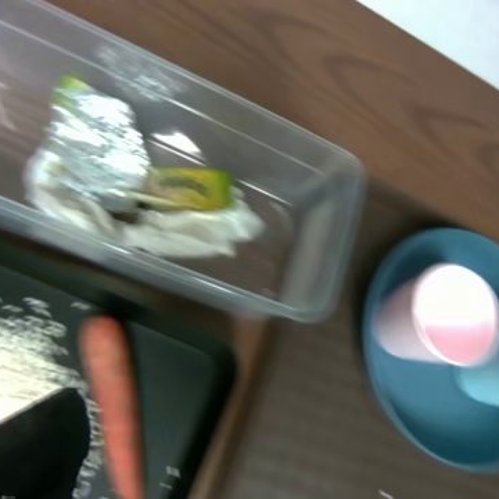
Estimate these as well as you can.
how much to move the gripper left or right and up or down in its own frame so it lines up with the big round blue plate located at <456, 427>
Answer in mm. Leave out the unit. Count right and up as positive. (+145, -249)
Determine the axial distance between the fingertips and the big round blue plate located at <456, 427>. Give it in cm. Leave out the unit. 22.2
